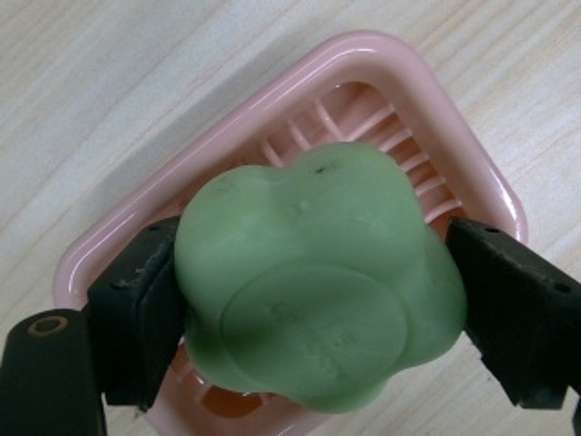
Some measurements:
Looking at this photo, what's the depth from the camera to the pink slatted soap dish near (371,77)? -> about 12.2 cm
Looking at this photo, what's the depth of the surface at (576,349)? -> about 6.8 cm
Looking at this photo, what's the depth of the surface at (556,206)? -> about 14.2 cm
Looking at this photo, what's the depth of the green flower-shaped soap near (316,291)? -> about 7.2 cm
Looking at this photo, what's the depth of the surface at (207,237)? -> about 7.2 cm
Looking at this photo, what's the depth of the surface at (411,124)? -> about 12.4 cm
